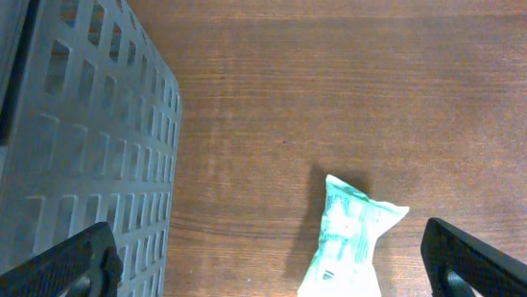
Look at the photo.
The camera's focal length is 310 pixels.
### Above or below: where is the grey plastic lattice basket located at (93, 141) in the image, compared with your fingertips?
The grey plastic lattice basket located at (93, 141) appears above the fingertips in the image.

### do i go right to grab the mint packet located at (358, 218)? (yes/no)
yes

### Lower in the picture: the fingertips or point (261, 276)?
Point (261, 276) is lower in the picture.

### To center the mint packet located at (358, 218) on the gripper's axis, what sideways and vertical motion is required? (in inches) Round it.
Move the gripper 3 in right and 6 in down.

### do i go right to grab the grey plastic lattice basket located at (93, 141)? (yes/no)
no

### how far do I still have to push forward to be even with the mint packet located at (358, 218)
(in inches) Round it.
I'd say 7 in.

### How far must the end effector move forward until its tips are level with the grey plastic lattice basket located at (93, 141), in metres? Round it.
Something like 0.09 m.

